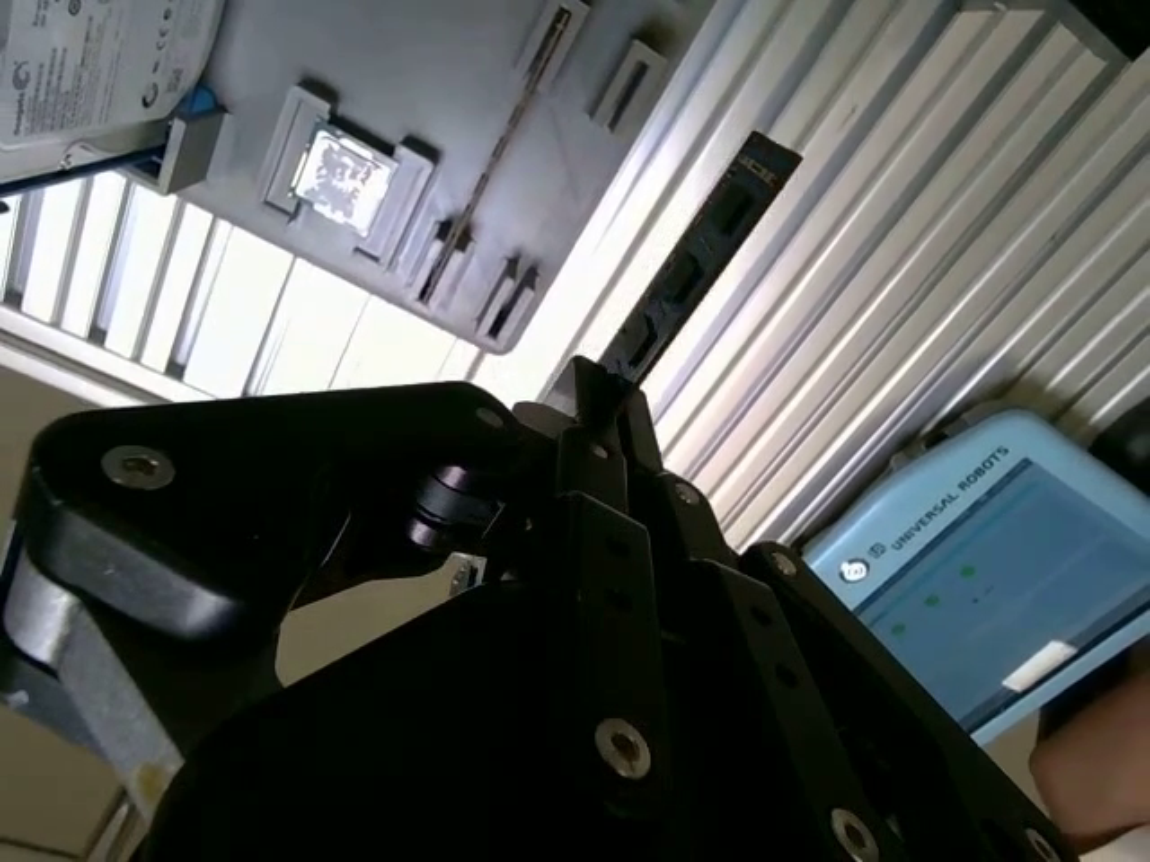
1. What is the true length of the ram, not its size in pixels?
54 mm
2. From where this photo was taken, how far away is the ram?
139 mm
